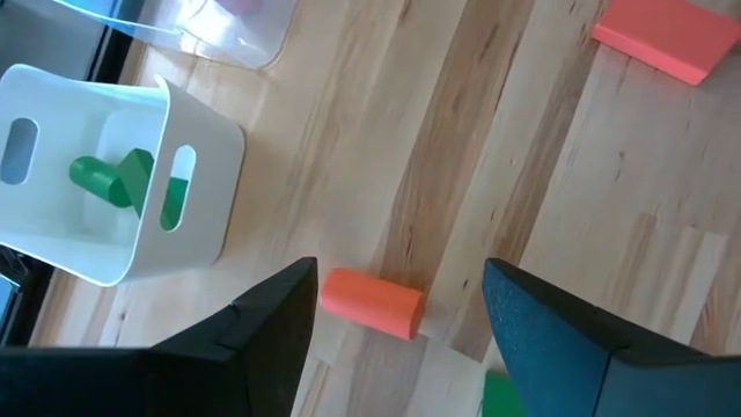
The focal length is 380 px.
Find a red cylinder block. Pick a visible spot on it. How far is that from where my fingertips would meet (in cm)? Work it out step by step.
Where the fingertips would meet: pixel (408, 277), depth ≈ 11.0 cm
Red cylinder block: pixel (371, 304), depth ≈ 22.6 cm
Ahead = object depth - fingertip depth = 22.6 - 11.0 = 11.6 cm
Right of the fingertips ≈ -1.1 cm
Down from the fingertips ≈ 3.7 cm
Total distance = √(ahead² + right² + down²) = √(11.6² + (-1.1)² + 3.7²) = 12.2 cm
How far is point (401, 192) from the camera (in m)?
0.254
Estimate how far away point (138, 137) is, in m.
0.350
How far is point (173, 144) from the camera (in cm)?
23.5
